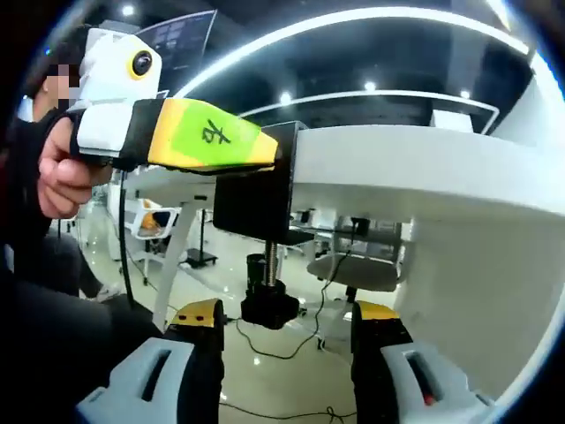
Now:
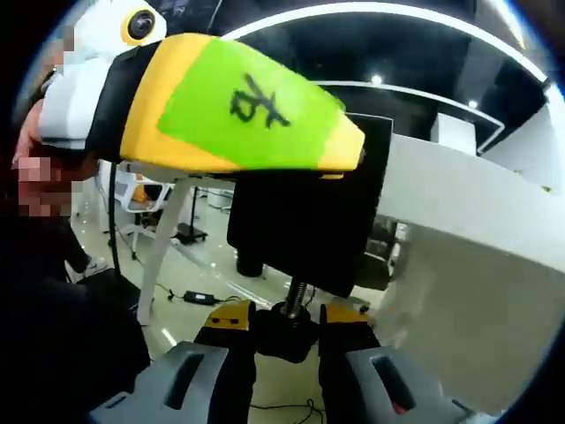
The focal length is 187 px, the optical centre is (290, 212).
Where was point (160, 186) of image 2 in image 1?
[168, 213]
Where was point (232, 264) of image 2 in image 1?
[244, 285]
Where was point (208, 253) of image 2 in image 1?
[220, 275]
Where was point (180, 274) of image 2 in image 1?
[192, 296]
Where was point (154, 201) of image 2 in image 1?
[163, 228]
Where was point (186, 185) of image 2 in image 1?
[193, 209]
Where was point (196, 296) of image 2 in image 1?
hidden
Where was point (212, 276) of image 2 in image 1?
[225, 296]
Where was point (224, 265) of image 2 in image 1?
[236, 286]
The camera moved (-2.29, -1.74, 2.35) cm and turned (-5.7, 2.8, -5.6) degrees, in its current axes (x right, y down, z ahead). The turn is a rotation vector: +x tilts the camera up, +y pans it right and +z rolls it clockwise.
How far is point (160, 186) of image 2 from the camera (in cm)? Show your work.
In image 1: (168, 213)
Lens distortion: too large to triangulate
Depth ≈ 120.0 cm
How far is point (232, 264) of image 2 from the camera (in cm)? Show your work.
In image 1: (244, 285)
Lens distortion: too large to triangulate
Depth ≈ 154.4 cm
